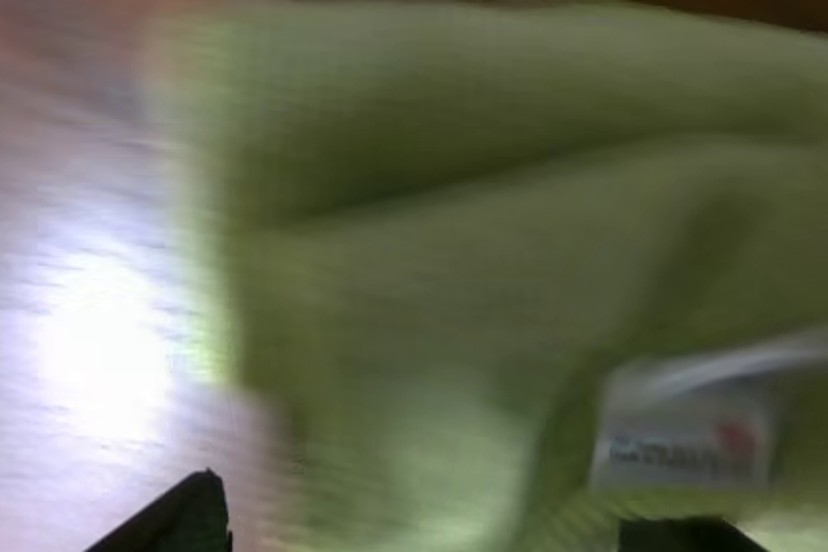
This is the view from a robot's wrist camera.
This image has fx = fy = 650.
* **pre-approach gripper alignment for the cloth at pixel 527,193:** 18 millimetres right / 42 millimetres up
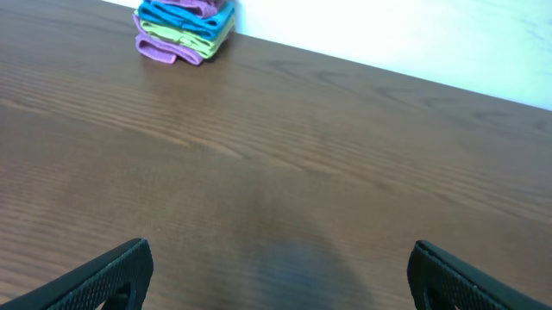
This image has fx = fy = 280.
* **pre-approach gripper alignment for the cloth at pixel 159,13:** 171 millimetres left / 81 millimetres up
